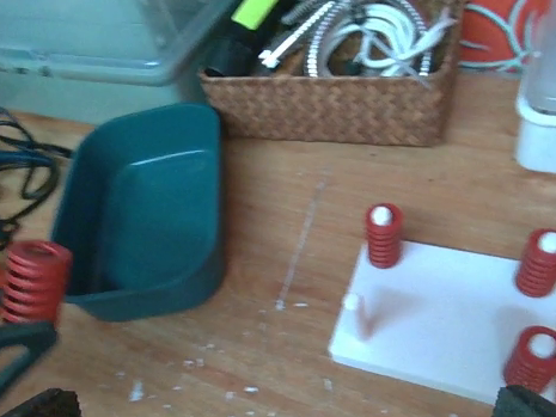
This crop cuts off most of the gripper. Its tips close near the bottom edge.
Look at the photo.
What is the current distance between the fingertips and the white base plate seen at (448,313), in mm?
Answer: It's 299 mm.
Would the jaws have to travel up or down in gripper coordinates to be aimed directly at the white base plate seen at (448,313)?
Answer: You'd move down.
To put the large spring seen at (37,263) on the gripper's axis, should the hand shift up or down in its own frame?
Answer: Move down.
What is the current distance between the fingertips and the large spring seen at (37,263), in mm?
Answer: It's 185 mm.
